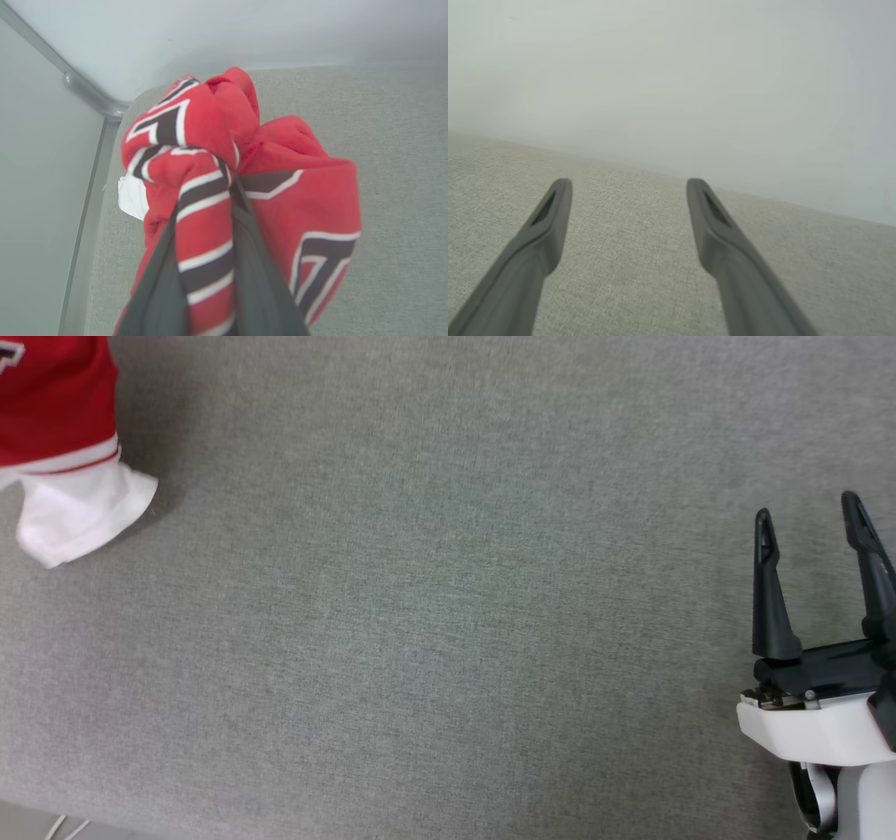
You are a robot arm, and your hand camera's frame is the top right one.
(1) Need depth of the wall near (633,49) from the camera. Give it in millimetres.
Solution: about 472 mm
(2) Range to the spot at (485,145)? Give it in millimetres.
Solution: about 359 mm
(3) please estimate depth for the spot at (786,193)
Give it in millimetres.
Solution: about 507 mm
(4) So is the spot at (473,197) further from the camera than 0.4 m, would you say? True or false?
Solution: false
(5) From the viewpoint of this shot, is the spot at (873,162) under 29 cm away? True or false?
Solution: false
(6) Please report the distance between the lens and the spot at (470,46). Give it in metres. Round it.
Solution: about 0.54 m
